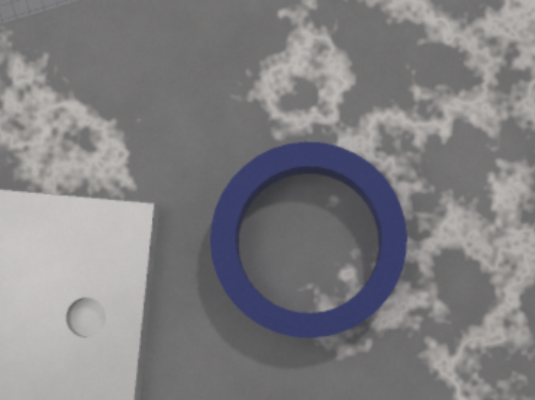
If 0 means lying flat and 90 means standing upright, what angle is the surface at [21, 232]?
~0 degrees.
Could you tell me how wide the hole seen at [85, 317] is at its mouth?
~2.1 centimetres.
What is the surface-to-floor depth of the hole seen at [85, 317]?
~0.8 centimetres.
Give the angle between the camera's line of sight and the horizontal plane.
~82 degrees.
